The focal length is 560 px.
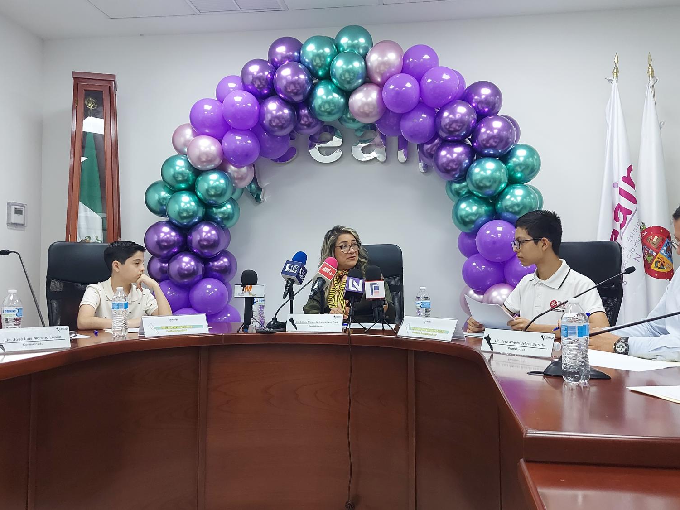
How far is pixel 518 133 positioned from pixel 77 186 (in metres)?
2.89

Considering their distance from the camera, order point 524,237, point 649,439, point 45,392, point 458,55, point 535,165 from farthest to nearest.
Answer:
point 458,55, point 535,165, point 524,237, point 45,392, point 649,439

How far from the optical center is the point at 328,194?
3972 mm

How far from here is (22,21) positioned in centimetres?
391

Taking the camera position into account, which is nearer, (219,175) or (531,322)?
(531,322)

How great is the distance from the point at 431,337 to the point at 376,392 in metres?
0.33

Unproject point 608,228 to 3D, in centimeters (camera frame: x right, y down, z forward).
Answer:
(164, -17, 345)

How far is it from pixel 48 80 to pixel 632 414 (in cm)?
457

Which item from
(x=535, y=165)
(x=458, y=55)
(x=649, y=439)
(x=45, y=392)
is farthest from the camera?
(x=458, y=55)

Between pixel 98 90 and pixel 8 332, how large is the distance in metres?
2.68

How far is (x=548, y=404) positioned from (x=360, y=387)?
1265 millimetres

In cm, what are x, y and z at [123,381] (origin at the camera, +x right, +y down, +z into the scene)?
(-76, 44, 195)

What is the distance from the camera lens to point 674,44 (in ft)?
12.1

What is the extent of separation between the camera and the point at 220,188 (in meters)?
3.34

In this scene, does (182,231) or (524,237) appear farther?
(182,231)

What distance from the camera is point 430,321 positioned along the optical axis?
2.10 metres

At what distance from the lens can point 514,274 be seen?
3.18 metres

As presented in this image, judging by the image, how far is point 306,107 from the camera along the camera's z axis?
11.0 feet

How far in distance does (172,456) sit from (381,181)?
7.98 ft

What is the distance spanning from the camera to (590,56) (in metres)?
3.74

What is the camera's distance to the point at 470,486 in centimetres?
176

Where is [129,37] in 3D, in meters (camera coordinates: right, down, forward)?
(-1.58, -1.63, 4.15)
